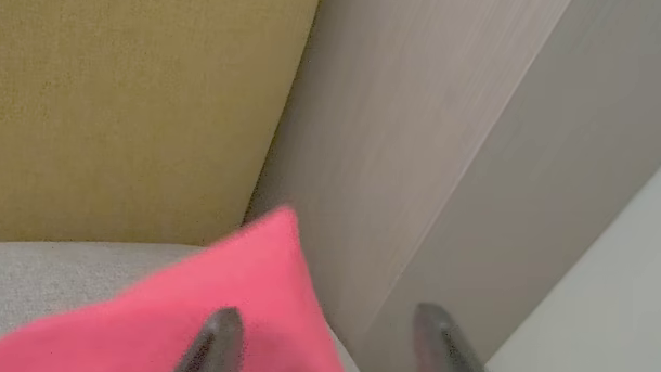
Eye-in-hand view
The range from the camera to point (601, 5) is 29cm.
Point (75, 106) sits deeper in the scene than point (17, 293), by 8cm.
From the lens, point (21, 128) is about 36cm away.
